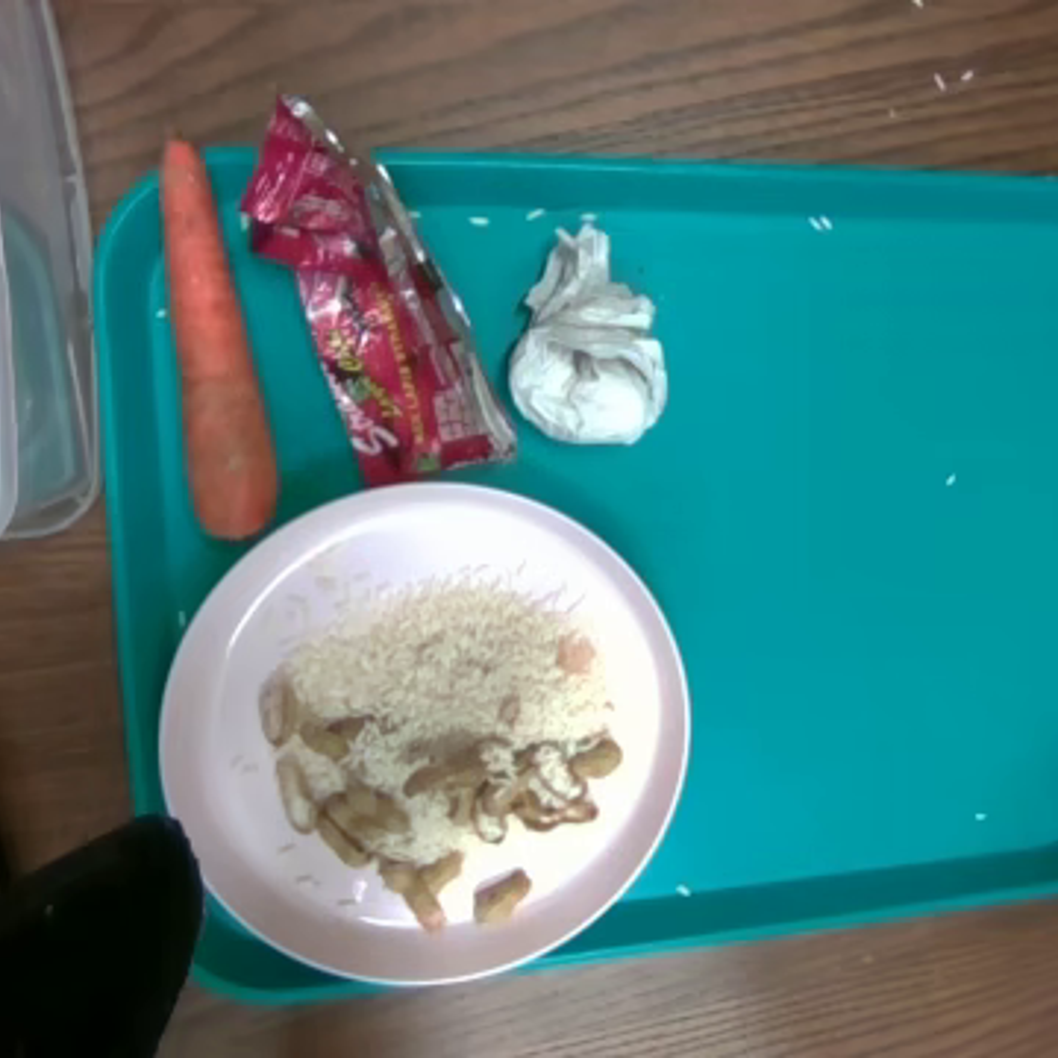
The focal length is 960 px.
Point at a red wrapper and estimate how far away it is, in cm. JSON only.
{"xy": [427, 424], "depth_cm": 33.5}
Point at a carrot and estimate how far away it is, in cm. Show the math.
Location: (224, 412)
Edges: (177, 138), (243, 535)
Apparent size = √((243 − 177)² + (535 − 138)²) = 402 px
True size ≈ 12.8 cm
Depth = focal length × true size / apparent size = 960 × 12.8 / 402 = 30.6 cm
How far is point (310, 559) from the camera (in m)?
0.34
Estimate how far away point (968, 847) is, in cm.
42.0
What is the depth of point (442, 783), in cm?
34.2
